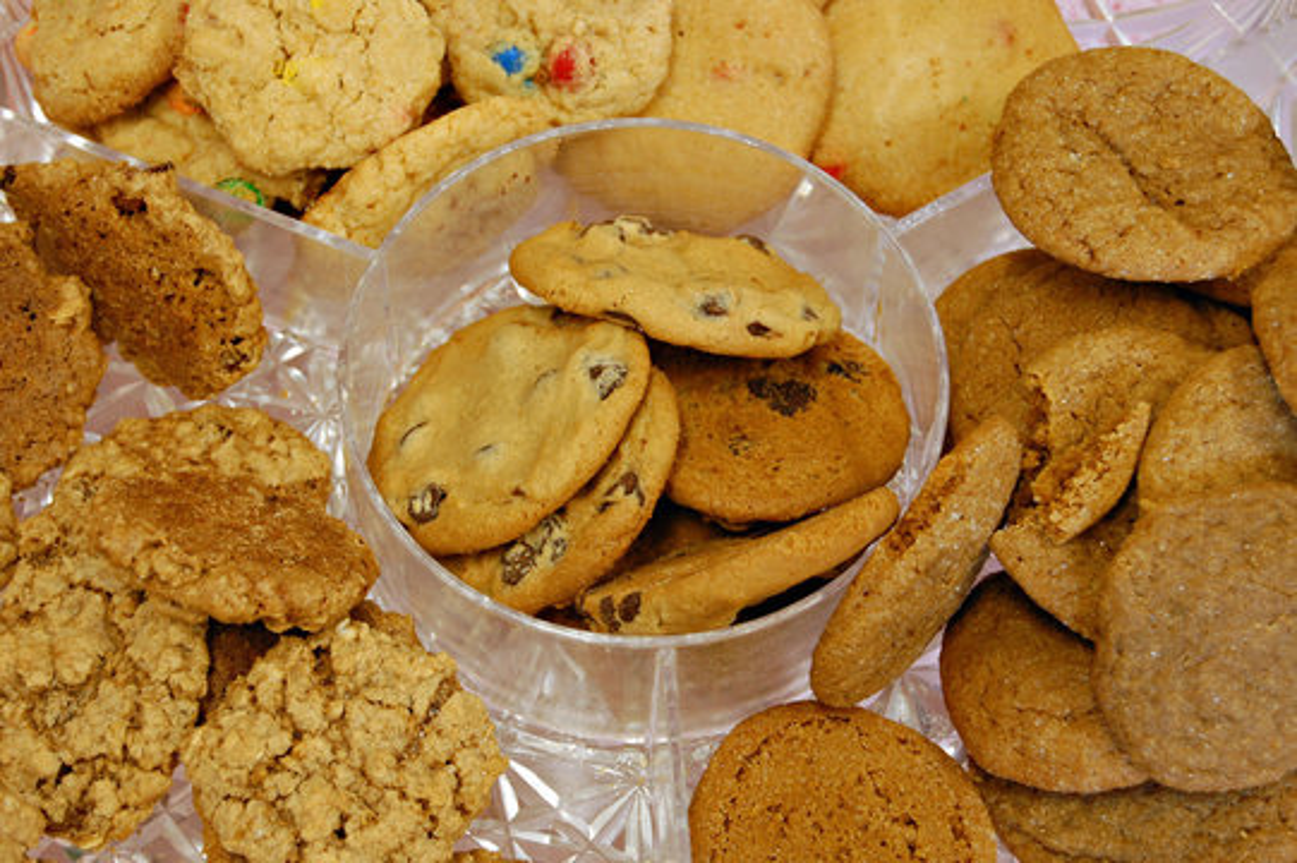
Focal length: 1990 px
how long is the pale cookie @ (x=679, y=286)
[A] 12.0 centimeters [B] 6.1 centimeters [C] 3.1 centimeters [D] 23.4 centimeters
B
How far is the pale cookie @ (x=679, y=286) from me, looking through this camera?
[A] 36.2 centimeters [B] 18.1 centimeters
A
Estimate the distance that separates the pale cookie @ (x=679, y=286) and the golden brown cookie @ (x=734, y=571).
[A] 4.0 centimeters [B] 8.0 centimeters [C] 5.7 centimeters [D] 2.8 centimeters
C
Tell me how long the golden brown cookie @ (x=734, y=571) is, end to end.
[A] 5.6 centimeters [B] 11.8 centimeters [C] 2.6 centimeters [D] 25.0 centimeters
A
